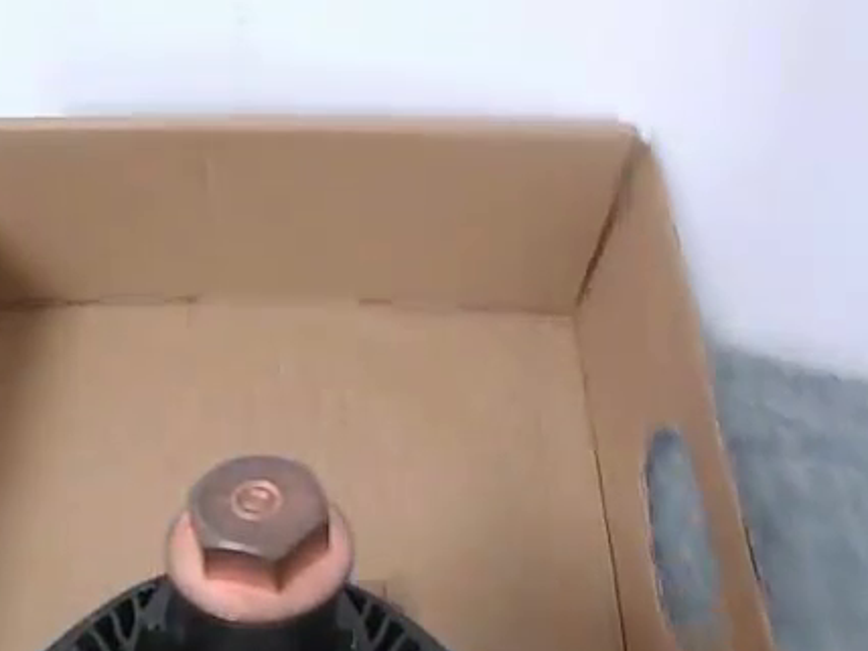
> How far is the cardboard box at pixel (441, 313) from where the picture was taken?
0.288 m
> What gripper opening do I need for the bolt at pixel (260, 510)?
0.017 m
